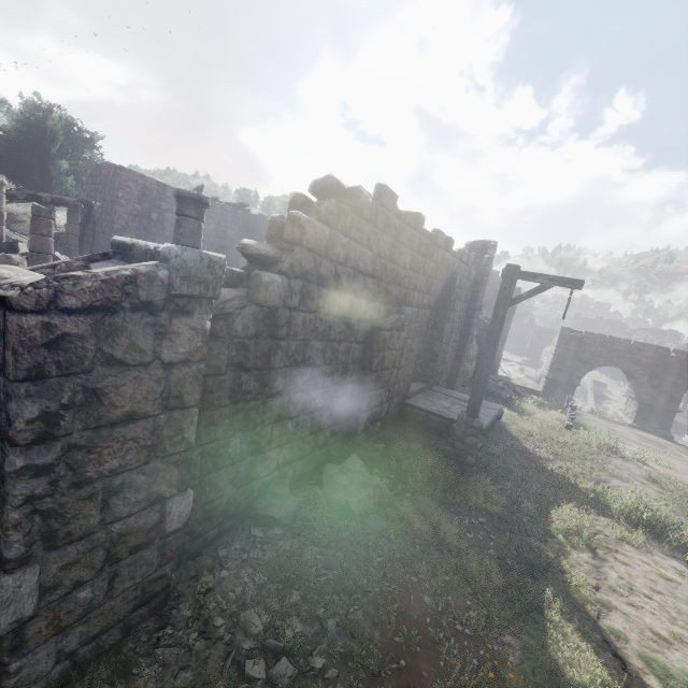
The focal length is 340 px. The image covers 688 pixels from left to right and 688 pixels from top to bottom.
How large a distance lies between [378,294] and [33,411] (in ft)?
18.0

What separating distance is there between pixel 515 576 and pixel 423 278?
6.24 metres

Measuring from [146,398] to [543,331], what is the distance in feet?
193

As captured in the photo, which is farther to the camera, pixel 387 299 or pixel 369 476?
pixel 387 299

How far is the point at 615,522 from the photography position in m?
6.60

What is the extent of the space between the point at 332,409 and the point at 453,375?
952cm

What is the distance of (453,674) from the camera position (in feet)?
11.5

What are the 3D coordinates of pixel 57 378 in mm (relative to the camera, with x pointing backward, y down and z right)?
(-2275, 231, -1895)

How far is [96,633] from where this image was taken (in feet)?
9.73

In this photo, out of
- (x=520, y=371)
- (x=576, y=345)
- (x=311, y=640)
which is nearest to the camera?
(x=311, y=640)

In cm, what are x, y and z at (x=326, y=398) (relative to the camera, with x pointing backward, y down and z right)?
(-607, 96, -31)

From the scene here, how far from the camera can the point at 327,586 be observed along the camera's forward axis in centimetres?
400

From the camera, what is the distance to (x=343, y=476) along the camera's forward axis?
6270 mm

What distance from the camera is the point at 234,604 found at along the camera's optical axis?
374 cm

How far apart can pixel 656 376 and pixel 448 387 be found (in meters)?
17.8

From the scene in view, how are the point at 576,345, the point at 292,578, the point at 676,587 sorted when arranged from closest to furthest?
the point at 292,578
the point at 676,587
the point at 576,345

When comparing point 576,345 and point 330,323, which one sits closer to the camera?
point 330,323

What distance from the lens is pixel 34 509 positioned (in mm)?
2330

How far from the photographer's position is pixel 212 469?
4117mm

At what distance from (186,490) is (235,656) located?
1606 mm

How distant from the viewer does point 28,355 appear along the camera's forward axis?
212 centimetres

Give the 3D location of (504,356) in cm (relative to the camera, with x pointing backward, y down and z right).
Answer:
(-5559, 200, 2597)

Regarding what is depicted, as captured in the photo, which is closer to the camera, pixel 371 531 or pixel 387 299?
pixel 371 531
